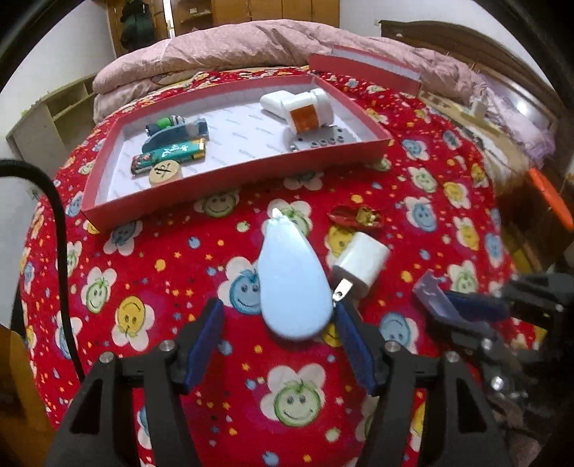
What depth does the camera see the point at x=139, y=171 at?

7.0 inches.

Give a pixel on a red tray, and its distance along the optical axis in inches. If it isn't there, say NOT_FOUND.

x=230, y=179, 6.1 inches

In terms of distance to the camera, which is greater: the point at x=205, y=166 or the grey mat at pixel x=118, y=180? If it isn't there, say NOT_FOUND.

NOT_FOUND

